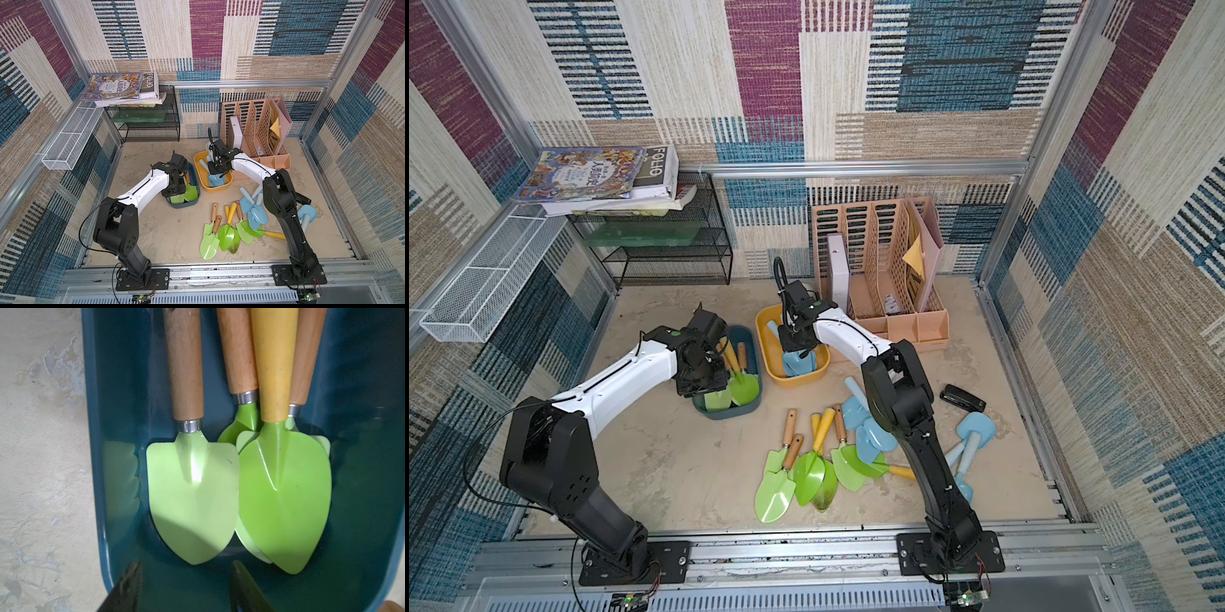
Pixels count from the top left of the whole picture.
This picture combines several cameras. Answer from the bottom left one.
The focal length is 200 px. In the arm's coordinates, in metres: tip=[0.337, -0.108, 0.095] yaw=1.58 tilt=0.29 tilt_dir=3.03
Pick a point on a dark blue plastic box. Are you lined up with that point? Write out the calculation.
Dark blue plastic box: pixel (376, 469)
Spot straight below the gripper: (187, 509)
Offset right in the picture ≈ 0.108 m
Offset up in the picture ≈ 0.039 m
Picture right, in the arm's axes = (cos(yaw), sin(yaw)) = (cos(1.58), sin(1.58)) = (-0.009, 1.000)
Picture up, in the arm's axes = (-sin(yaw), cos(yaw)) = (-1.000, -0.009)
Move = offset right × picture right + offset up × picture up = 0.108 × (-0.009, 1.000) + 0.039 × (-1.000, -0.009) = (-0.040, 0.108) m
New position = tip + move = (0.337, -0.108) + (-0.040, 0.108) = (0.297, 0.000) m
Length of the move = √((-0.040)² + 0.108²) = 0.115 m
Lined up (within 0.02 m)? 0.115 ≥ 0.02, so no
